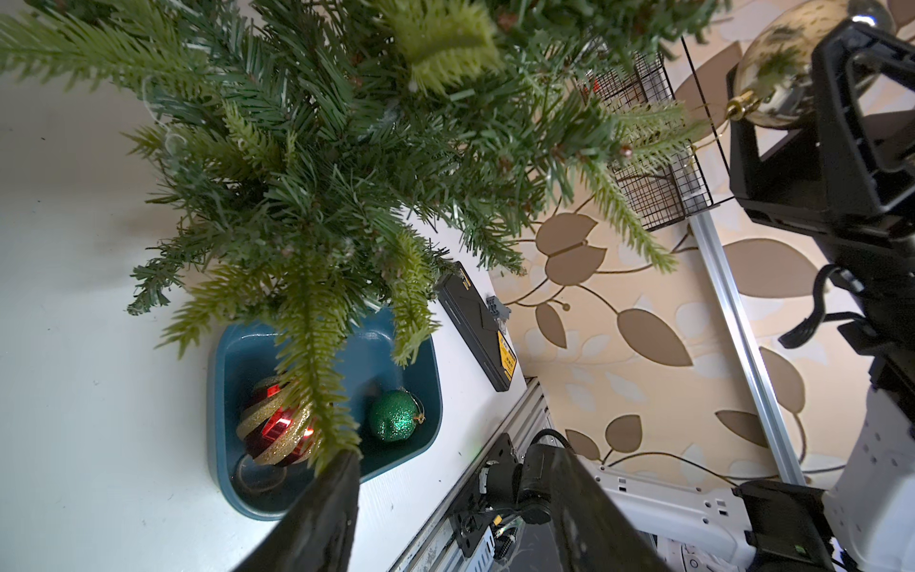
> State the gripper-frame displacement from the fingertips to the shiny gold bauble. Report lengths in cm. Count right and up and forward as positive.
(17.8, 10.0, 14.4)
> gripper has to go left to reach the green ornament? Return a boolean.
True
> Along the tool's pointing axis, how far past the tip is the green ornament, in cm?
20.3
